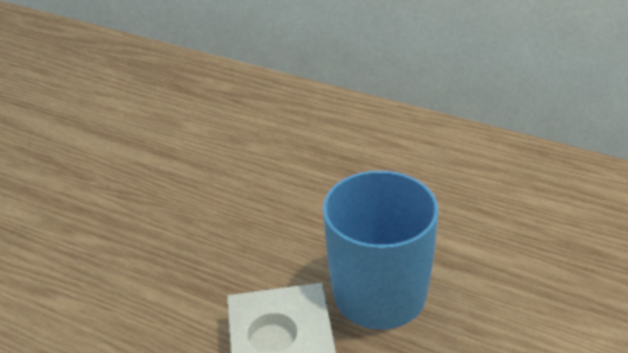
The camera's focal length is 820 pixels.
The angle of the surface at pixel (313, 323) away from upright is 90 degrees.
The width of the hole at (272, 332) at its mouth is 0.037 m.
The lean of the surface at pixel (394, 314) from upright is 6 degrees.
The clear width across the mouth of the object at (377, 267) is 0.080 m.
